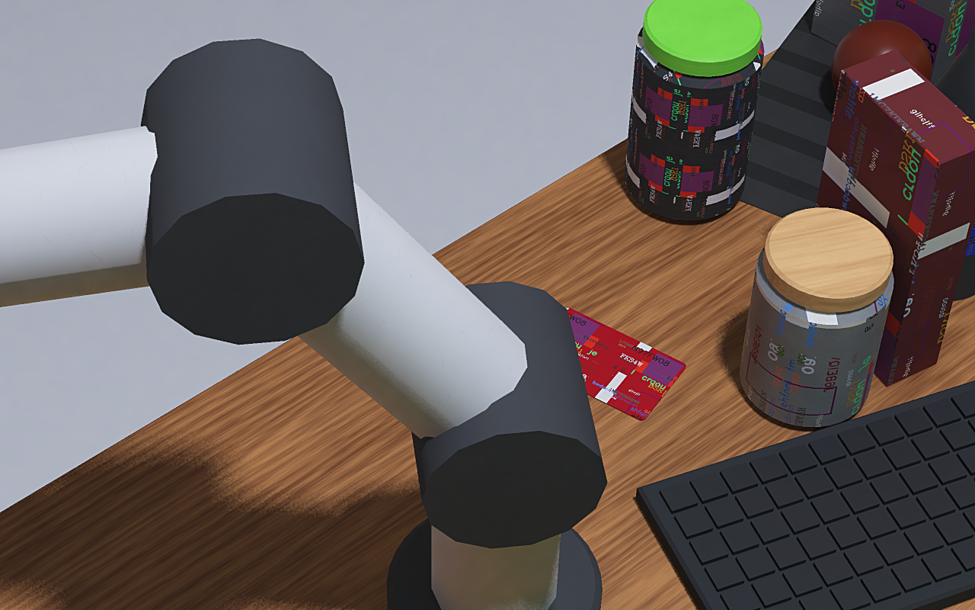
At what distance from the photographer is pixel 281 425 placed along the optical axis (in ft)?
3.988

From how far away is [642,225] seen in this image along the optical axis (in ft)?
4.382

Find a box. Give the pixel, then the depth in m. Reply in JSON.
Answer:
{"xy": [906, 194], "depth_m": 1.150}

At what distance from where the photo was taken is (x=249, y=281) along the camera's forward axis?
842 mm

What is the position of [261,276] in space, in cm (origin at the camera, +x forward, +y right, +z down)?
(84.1, -9.2, -1.2)

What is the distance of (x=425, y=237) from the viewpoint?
245.8 centimetres

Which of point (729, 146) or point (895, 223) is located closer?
point (895, 223)

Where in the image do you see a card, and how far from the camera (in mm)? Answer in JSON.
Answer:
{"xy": [622, 367], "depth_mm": 1250}

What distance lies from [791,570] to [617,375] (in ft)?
0.584

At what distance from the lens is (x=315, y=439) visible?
3.965 ft

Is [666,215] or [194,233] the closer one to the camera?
[194,233]

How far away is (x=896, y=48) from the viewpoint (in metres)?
1.362

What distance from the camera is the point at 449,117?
260.6 cm

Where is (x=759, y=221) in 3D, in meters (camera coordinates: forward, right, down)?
(1.340, 0.176, -0.054)

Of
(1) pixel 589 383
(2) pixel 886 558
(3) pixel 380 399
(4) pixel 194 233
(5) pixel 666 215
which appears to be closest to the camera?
(4) pixel 194 233

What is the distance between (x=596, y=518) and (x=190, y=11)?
67.34 inches

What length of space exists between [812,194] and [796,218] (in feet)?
0.605

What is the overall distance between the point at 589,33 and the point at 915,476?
1617 millimetres

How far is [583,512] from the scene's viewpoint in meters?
0.987
